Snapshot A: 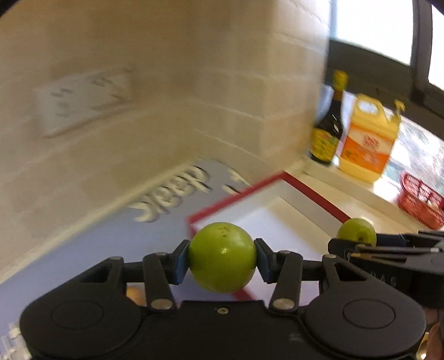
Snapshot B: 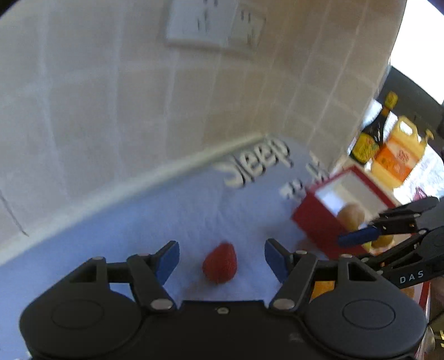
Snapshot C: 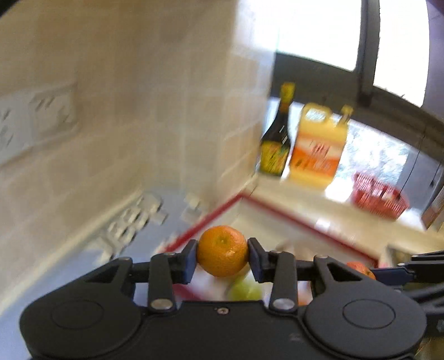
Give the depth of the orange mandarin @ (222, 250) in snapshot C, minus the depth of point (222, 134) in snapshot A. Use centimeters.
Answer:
-31.4cm
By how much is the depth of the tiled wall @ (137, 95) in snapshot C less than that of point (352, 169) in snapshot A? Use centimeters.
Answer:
16.8cm
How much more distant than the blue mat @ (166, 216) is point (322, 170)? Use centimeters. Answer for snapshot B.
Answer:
15.1cm
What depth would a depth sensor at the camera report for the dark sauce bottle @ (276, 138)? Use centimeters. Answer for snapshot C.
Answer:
55.2cm
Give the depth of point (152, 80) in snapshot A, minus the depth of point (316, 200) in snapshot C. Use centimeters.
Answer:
-20.5cm
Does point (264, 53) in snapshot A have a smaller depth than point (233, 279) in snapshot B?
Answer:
nope
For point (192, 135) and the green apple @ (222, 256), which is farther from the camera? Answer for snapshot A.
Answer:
point (192, 135)
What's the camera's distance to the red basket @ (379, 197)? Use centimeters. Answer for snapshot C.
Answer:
49.5cm
